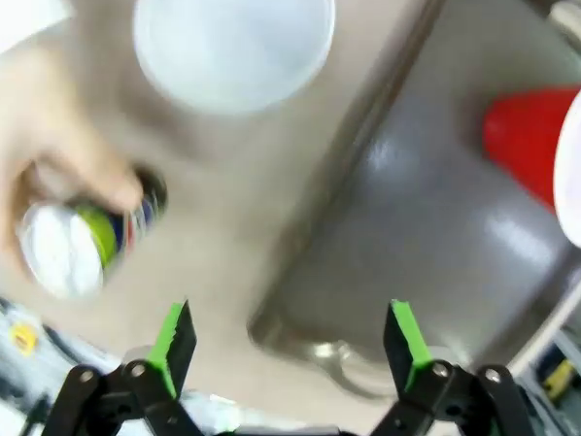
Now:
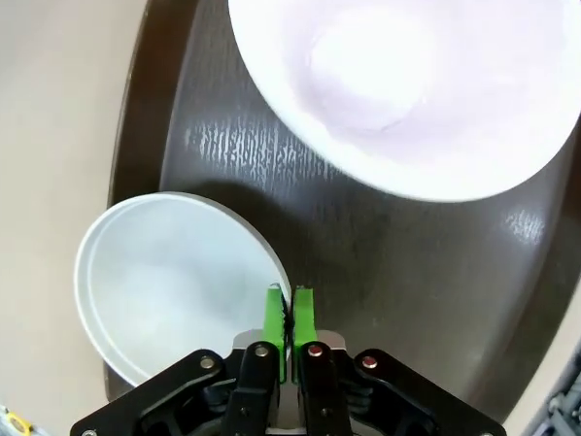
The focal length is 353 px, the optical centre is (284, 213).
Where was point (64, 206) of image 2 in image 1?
[251, 155]
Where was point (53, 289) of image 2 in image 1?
[206, 226]
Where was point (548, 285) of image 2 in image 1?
[556, 283]
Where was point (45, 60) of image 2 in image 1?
[262, 13]
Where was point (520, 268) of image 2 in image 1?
[544, 268]
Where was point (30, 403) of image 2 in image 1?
[108, 332]
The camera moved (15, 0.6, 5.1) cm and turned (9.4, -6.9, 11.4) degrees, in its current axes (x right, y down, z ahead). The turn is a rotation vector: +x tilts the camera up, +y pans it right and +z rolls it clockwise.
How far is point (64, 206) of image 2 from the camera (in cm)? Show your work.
Match in image 1: (251, 155)
Lens distortion: too large to triangulate
Depth ≈ 20.5 cm
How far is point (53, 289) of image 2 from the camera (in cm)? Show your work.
Match in image 1: (206, 226)
Lens distortion: too large to triangulate
Depth ≈ 21.9 cm
